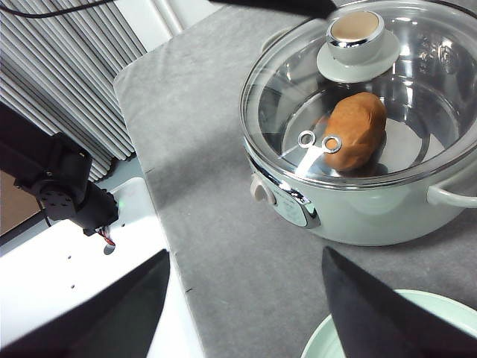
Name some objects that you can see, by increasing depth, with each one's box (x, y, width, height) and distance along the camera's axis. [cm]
light green plate: [301, 289, 176, 69]; 32.2 cm
brown bread roll: [324, 92, 63, 80]; 33.8 cm
glass pot lid: [241, 0, 236, 188]; 37.3 cm

